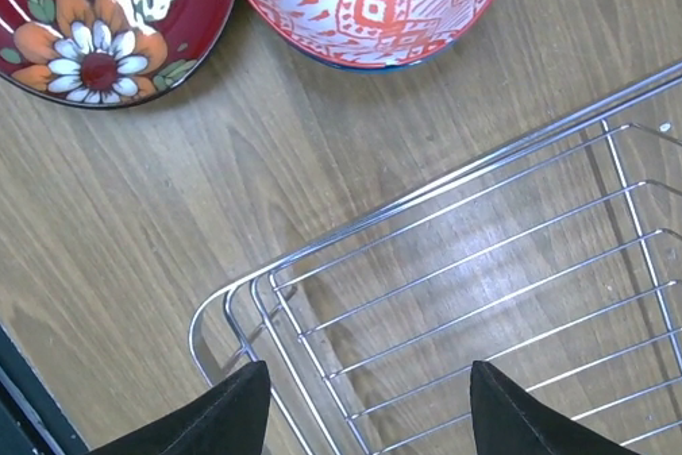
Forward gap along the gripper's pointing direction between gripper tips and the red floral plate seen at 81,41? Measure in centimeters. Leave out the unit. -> 19.1
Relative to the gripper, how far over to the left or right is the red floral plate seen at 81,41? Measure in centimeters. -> 14.7 to the left
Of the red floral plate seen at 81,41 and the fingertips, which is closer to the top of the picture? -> the red floral plate seen at 81,41
